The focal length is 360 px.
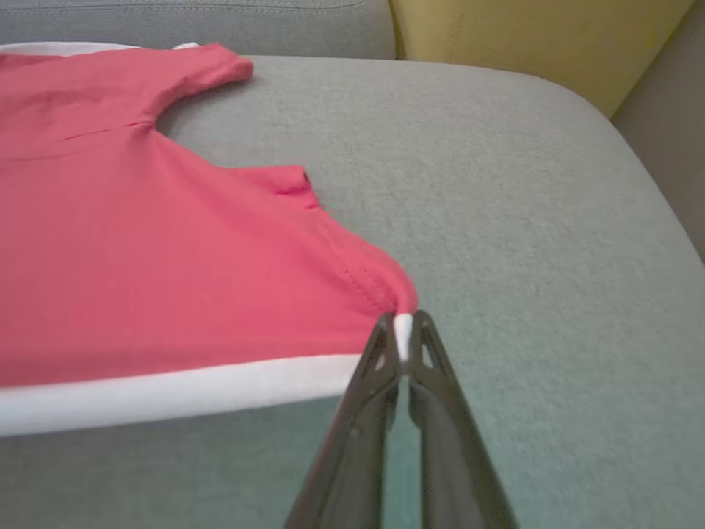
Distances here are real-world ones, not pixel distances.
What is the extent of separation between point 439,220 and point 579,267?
0.319 feet

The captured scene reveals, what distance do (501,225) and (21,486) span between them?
10.57 inches

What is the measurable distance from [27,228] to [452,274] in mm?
217

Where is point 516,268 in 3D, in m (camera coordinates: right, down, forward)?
(0.101, 0.002, 0.214)

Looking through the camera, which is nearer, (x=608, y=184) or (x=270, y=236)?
(x=270, y=236)

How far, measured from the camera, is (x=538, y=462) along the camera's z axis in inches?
6.13

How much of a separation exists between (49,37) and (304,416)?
0.492 meters

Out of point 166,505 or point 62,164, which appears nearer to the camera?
point 166,505

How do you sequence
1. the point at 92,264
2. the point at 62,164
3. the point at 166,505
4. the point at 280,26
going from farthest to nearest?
the point at 280,26, the point at 62,164, the point at 92,264, the point at 166,505

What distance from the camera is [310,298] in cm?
16.7

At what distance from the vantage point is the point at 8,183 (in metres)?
0.209

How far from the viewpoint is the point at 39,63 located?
267mm

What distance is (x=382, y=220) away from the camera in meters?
0.226

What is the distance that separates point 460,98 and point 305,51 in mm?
230

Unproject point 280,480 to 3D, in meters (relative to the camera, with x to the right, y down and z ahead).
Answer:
(-0.030, 0.090, 0.149)

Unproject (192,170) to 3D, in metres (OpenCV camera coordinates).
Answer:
(-0.085, -0.050, 0.210)

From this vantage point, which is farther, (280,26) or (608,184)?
(280,26)

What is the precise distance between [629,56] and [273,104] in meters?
0.427

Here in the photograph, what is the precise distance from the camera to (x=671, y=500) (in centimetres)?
15.0

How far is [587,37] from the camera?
385mm

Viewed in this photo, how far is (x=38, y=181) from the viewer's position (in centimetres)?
20.9

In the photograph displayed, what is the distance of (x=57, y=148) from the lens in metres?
0.222

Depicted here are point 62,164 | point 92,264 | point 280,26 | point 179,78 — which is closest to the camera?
point 92,264
